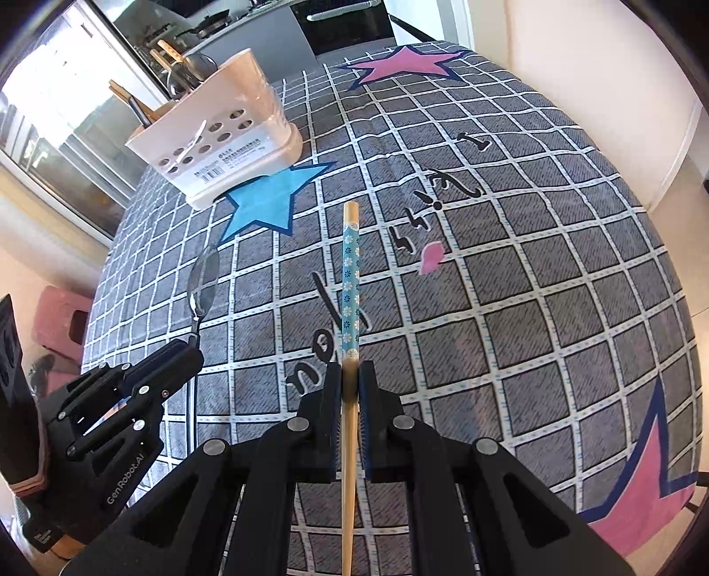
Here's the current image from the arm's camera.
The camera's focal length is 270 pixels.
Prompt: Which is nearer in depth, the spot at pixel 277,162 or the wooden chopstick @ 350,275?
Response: The wooden chopstick @ 350,275.

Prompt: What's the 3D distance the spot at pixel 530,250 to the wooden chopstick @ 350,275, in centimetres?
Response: 12.1 centimetres.

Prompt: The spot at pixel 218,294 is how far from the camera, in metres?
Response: 0.214 metres.

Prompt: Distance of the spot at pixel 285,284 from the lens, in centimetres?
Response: 19.5 centimetres.

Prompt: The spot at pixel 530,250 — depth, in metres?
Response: 0.146 metres.

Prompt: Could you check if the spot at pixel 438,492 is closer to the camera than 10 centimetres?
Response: Yes.

